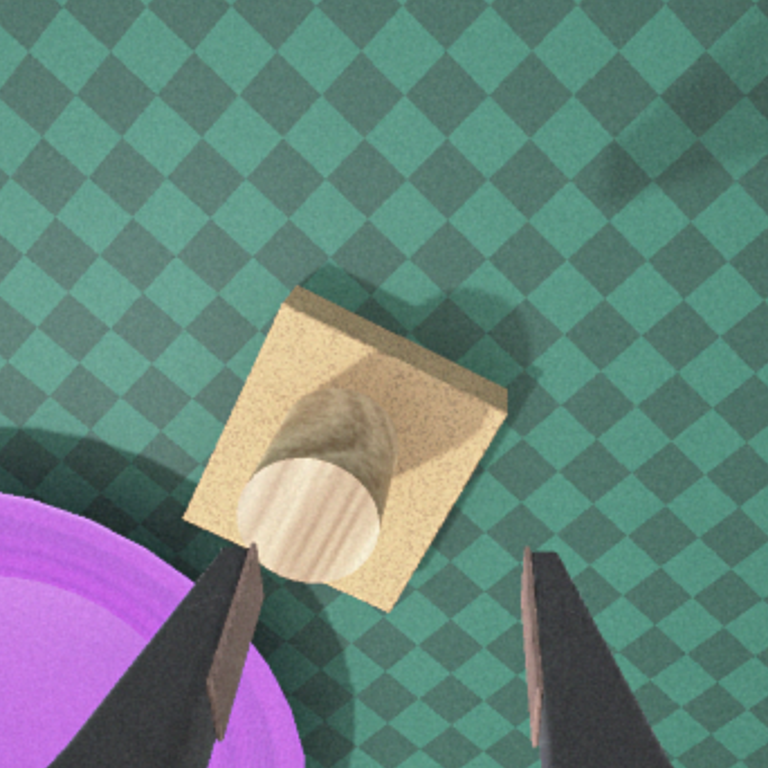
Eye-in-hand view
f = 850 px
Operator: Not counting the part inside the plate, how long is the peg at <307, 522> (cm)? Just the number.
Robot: 3.7
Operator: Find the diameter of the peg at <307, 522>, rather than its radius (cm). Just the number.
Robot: 3.1
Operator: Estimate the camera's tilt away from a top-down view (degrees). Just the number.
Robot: 24
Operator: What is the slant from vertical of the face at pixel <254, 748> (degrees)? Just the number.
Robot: 65
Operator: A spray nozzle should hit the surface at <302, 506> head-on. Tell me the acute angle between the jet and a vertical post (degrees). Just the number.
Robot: 0
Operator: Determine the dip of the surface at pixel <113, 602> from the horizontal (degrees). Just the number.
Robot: 22
